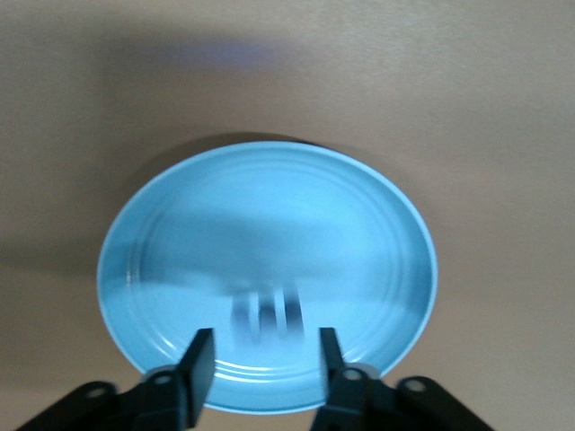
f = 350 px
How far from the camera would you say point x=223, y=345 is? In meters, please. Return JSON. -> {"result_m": 0.239}
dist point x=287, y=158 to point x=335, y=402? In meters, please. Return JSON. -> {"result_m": 0.117}
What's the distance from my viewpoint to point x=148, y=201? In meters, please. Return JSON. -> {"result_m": 0.180}
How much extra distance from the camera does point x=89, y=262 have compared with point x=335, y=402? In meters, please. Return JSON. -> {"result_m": 0.117}
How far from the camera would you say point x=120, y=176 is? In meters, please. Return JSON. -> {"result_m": 0.190}
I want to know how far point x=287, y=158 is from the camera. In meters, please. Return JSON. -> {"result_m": 0.179}
